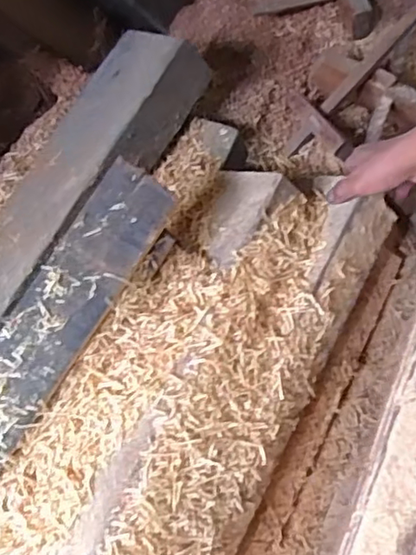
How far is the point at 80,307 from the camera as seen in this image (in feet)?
2.255

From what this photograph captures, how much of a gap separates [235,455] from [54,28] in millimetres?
721

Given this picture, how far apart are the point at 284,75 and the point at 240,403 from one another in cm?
52.9

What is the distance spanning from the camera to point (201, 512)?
2.107 feet

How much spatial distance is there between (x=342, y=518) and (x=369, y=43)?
70.6 centimetres

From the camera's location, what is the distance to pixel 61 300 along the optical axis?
0.690 meters

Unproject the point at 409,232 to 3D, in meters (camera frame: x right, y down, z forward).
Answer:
(0.301, -0.068, 0.863)

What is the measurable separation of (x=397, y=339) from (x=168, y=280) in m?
0.363

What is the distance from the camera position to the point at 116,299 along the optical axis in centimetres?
68.6

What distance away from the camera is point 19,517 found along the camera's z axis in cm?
69.0

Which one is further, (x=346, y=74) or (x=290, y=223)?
(x=346, y=74)

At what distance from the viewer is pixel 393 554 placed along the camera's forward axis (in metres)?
0.603

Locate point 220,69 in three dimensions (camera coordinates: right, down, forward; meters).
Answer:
(0.020, -0.330, 0.919)

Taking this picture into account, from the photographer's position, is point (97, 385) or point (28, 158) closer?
point (97, 385)

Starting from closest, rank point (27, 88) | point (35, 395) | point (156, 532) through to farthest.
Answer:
point (156, 532) < point (35, 395) < point (27, 88)

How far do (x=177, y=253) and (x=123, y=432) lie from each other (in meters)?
0.216

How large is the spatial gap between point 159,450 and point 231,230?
27.0 cm

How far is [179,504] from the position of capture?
0.635m

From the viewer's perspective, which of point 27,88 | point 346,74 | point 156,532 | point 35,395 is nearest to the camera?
point 156,532

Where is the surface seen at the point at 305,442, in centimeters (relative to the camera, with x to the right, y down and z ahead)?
(12.9, 21.6, 77.9)

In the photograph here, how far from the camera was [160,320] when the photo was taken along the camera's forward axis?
27.27 inches

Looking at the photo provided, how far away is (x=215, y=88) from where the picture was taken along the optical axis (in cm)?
89.4

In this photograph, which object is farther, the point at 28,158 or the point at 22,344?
the point at 28,158
